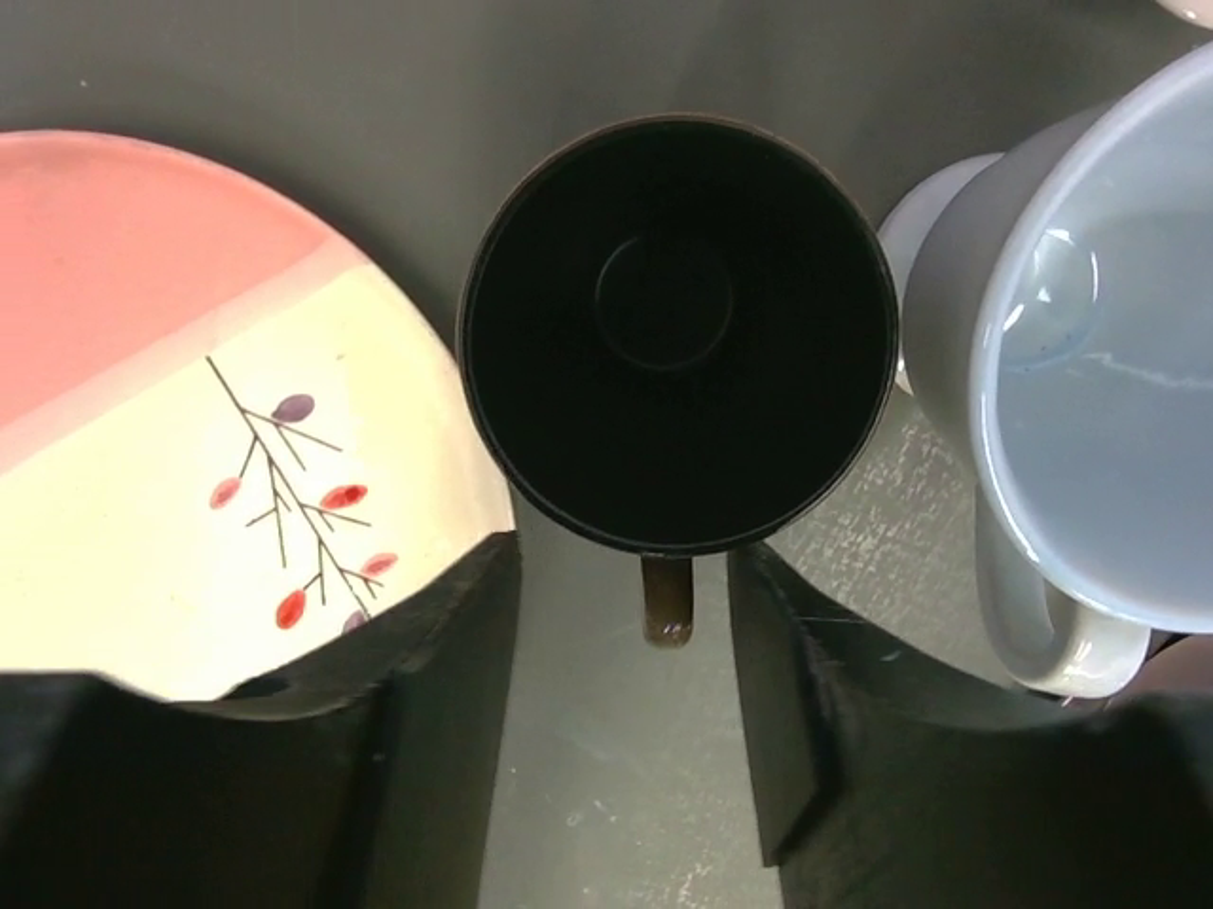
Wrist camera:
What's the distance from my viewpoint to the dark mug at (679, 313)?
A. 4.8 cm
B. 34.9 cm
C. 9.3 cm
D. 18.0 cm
D.
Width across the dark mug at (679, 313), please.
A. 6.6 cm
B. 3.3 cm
A.
